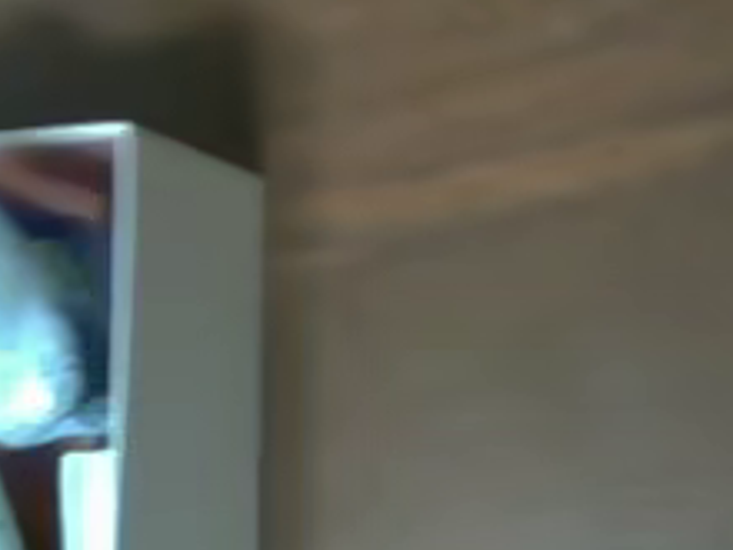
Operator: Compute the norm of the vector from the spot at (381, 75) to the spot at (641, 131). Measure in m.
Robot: 0.086 metres
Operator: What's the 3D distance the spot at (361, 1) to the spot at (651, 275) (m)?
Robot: 0.133 metres
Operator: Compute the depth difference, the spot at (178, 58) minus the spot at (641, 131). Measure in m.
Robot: 0.061 metres
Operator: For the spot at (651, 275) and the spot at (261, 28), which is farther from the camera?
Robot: the spot at (261, 28)
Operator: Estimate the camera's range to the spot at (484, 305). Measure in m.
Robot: 0.350 metres
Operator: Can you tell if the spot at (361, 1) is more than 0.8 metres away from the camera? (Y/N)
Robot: N
